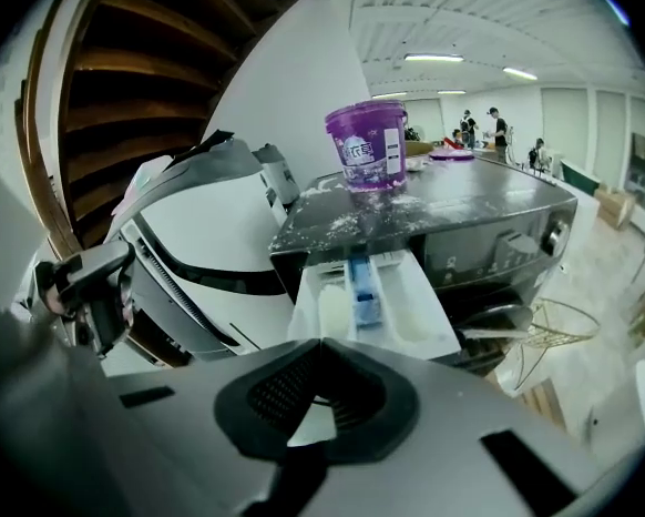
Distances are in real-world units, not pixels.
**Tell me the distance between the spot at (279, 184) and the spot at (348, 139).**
About 87.1 cm

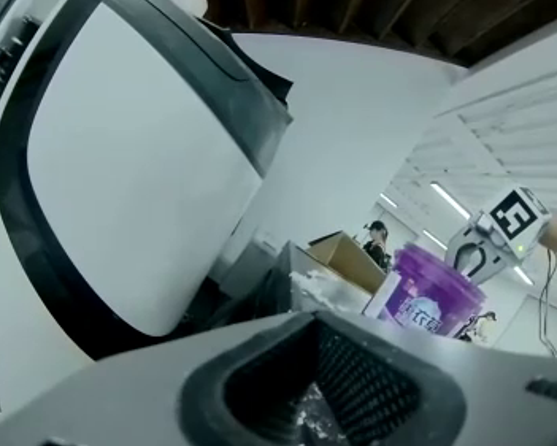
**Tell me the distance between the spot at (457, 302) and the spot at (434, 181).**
About 411.5 cm

